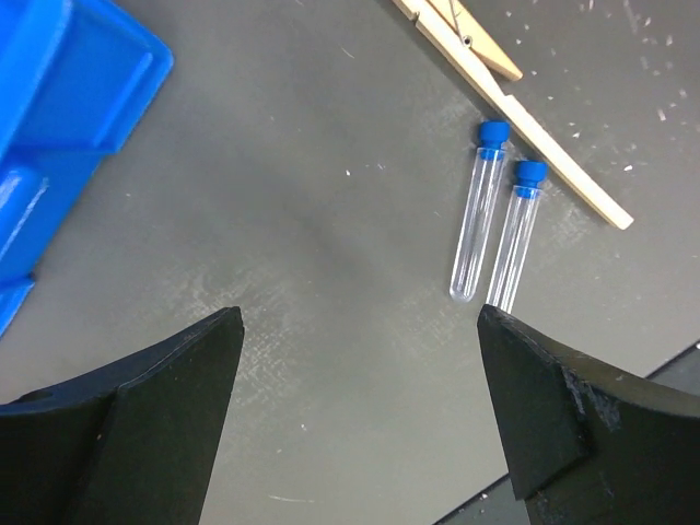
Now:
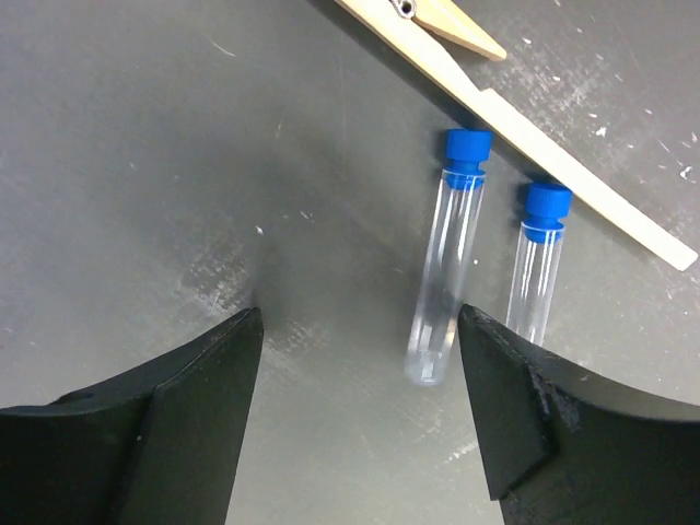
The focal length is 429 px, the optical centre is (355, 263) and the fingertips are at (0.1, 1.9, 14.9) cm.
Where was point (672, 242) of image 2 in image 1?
[616, 208]
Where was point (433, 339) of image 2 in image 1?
[467, 268]
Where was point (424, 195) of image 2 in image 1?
[464, 166]
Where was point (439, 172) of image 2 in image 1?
[474, 150]
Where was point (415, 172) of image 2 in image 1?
[459, 148]
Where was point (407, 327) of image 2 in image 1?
[450, 257]
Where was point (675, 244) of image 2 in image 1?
[620, 212]
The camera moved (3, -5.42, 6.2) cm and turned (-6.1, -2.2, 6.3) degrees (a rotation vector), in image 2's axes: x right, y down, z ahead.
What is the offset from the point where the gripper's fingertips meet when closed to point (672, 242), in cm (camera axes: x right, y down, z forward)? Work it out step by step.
In image 1: (616, 208)
Lens distortion: small
With the camera's turn undone = (616, 208) rotated by (6.1, 2.2, -6.3) degrees = (635, 128)
Disparity in y = 128 - 242 = -114 px
Pixels from centre = 128 - 263 = -135 px
Depth = (focal length * move down - pixels from centre * move ahead) / disparity = (429 * (-5.42) - (-135) * 6.2) / (-114) = (-2325.18 - (-837)) / (-114) = -1488.18 / (-114) = 13.1 cm
Right of the camera = (x - centre x) * depth / focal length = (672 - 355) * 13.1 / 429 = 9.7 cm
Down from the camera = (y - centre y) * depth / focal length = (242 - 263) * 13.1 / 429 = -0.6 cm
From the fingertips = (right, down, depth) - fingertips = (9.7, -0.6, 13.1) - (0.1, 1.9, 14.9) = (9.6, -2.5, -1.8) cm
Would the fingertips close on that exact spot? no
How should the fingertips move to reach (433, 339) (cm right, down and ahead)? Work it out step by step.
In image 1: (467, 268)
Lens distortion: small
With the camera's turn undone = (467, 268) rotated by (6.1, 2.2, -6.3) degrees = (483, 209)
Disparity in y = 209 - 339 = -130 px
Pixels from centre = 209 - 263 = -54 px
Depth = (focal length * move down - pixels from centre * move ahead) / disparity = (429 * (-5.42) - (-54) * 6.2) / (-130) = (-2325.18 - (-334.8)) / (-130) = -1990.38 / (-130) = 15.3 cm
Right of the camera = (x - centre x) * depth / focal length = (433 - 355) * 15.3 / 429 = 2.8 cm
Down from the camera = (y - centre y) * depth / focal length = (339 - 263) * 15.3 / 429 = 2.7 cm
From the fingertips = (right, down, depth) - fingertips = (2.8, 2.7, 15.3) - (0.1, 1.9, 14.9) = (2.7, 0.8, 0.4) cm
Would the fingertips close on that exact spot? maybe
